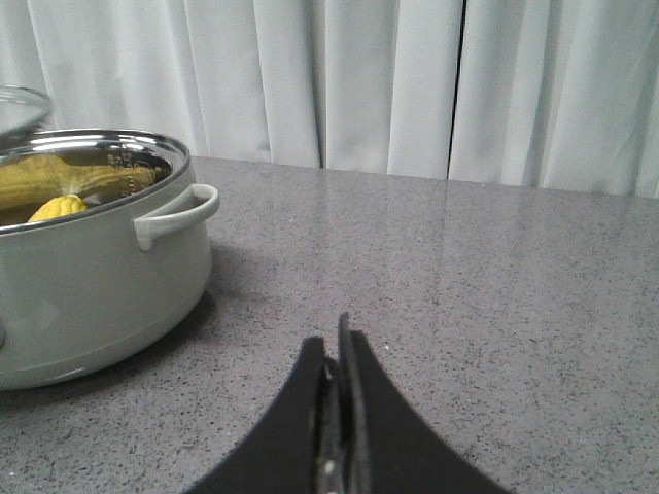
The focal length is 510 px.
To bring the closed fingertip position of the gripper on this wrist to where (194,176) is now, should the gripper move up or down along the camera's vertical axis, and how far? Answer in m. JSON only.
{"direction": "up", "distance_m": 0.080}

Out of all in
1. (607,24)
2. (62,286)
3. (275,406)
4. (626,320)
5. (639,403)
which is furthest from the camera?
(607,24)

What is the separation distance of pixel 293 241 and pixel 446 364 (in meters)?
0.25

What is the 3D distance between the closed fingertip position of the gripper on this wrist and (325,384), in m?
0.03

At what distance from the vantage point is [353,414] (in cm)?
8.3

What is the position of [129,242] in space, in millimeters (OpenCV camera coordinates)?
(-134, 5, 346)

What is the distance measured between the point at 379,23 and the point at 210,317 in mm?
473

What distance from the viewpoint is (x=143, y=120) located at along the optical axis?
88.7cm

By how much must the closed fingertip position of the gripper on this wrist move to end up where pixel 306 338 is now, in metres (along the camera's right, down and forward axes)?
(-0.020, 0.054, 0.305)

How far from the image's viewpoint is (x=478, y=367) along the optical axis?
38.6cm

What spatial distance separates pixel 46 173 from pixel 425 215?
0.42 metres

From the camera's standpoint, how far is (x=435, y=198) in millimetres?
690

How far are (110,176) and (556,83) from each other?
55.1 centimetres

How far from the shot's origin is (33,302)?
12.76 inches

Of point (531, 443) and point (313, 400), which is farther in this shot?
point (531, 443)

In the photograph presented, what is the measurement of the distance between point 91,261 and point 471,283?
1.102 feet

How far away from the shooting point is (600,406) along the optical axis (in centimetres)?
35.1

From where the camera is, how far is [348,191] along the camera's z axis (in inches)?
28.14

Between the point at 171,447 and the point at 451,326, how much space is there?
239mm

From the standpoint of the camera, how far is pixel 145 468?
1.023 ft

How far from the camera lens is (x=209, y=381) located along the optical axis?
378mm

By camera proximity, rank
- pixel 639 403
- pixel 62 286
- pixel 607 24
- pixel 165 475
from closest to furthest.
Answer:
pixel 165 475 < pixel 62 286 < pixel 639 403 < pixel 607 24

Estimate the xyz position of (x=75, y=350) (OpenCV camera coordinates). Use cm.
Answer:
(-17.2, 7.9, 35.1)

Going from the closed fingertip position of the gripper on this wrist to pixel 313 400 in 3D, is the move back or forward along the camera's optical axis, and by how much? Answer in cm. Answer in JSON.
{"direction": "back", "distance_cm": 3.2}

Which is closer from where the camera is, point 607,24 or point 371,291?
point 371,291

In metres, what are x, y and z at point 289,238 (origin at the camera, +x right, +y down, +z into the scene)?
(-0.043, 0.004, 0.589)

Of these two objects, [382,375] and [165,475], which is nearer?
[382,375]
